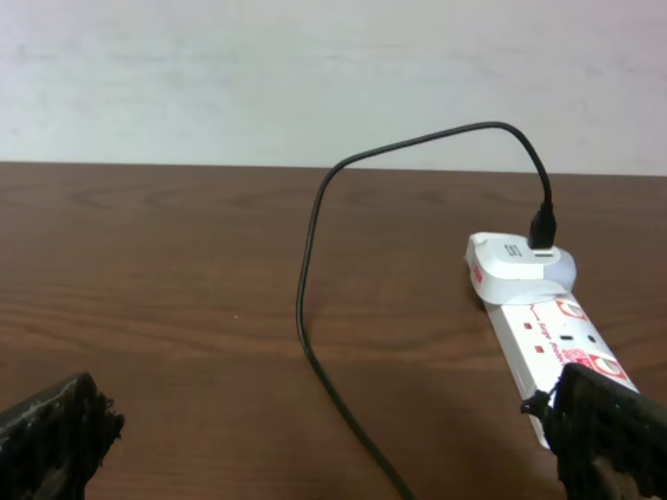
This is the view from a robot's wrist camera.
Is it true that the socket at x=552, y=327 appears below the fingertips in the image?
No.
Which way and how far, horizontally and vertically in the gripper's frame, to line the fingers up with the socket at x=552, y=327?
You'd move 15.8 cm to the right and 10.5 cm down.
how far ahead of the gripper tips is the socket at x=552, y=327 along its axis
18.5 cm along the approach axis.
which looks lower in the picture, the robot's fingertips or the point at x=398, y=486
The point at x=398, y=486 is lower in the picture.
